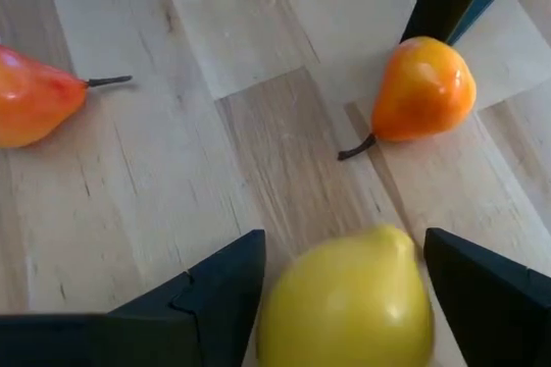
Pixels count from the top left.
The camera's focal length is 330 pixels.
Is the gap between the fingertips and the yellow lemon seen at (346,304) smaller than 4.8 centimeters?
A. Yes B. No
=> A.
